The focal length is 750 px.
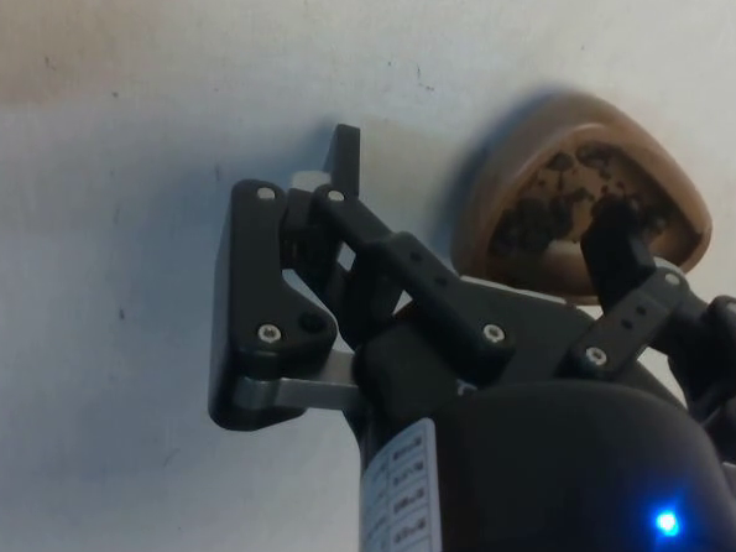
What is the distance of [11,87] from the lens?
225 mm

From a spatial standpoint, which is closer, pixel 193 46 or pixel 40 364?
pixel 193 46

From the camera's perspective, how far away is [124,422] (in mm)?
317

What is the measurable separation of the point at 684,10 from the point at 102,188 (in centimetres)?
19.4

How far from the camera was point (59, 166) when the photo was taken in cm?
24.2

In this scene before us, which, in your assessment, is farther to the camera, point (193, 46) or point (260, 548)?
point (260, 548)

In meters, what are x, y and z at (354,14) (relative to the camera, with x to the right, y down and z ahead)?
(-0.004, -0.077, 0.224)

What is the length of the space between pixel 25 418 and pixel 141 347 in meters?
0.061

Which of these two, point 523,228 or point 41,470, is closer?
point 523,228

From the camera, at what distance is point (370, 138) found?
0.817ft

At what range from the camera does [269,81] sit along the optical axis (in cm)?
23.3

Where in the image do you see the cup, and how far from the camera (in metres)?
(575,209), 0.271 metres

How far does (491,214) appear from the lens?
0.826ft

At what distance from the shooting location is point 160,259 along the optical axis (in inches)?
10.60

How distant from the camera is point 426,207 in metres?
0.269

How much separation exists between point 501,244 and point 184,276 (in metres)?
0.116

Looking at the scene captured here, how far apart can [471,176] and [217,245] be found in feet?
0.306

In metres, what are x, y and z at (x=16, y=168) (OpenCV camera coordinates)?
(-0.110, -0.034, 0.241)
